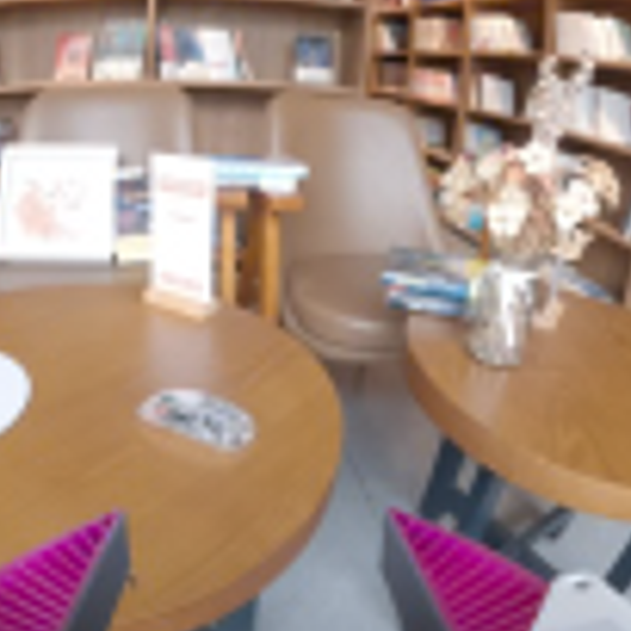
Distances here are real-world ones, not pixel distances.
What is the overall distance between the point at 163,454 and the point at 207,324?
0.903ft

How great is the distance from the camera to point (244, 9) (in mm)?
2142

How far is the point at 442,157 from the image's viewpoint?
146.43 inches

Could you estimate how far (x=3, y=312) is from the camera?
689 millimetres

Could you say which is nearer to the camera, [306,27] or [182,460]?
[182,460]

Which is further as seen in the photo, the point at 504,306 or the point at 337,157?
the point at 337,157

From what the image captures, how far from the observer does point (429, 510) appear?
1091mm

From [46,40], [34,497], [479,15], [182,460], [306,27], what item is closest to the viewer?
[34,497]

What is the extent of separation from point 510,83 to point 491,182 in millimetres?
2753

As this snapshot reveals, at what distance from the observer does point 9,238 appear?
1.120 meters

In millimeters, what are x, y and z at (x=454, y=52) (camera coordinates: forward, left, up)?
(3210, -958, 1726)

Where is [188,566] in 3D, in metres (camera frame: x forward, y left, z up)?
(0.365, 0.090, -0.187)

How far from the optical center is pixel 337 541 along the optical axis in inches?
41.58

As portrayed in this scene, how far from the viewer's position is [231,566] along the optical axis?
1.220 ft

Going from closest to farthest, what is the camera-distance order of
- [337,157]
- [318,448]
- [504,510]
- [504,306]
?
[318,448] < [504,306] < [504,510] < [337,157]

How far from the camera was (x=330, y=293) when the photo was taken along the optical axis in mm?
1138

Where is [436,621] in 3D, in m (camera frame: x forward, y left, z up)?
(0.102, -0.028, -0.066)

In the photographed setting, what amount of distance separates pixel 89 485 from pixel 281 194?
73.1 centimetres

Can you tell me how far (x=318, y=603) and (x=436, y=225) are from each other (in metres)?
1.032

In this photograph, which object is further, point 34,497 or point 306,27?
point 306,27

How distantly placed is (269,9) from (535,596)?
2.537 meters

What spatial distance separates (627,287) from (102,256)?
2.257 meters

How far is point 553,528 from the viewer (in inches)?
42.12
